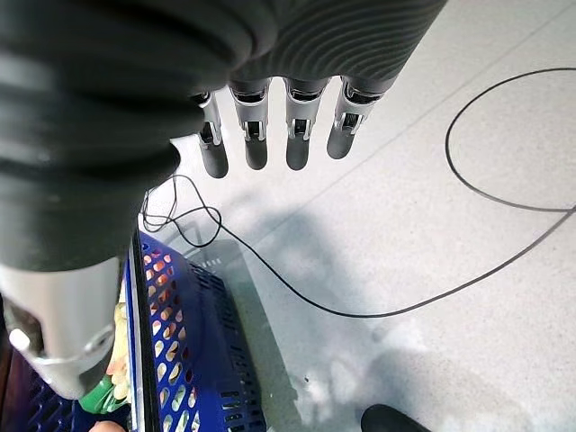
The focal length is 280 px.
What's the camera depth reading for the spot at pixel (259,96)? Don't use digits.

one hundred twenty-nine millimetres

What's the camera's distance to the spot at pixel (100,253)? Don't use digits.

sixty-two millimetres

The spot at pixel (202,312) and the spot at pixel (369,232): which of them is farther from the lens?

the spot at pixel (369,232)

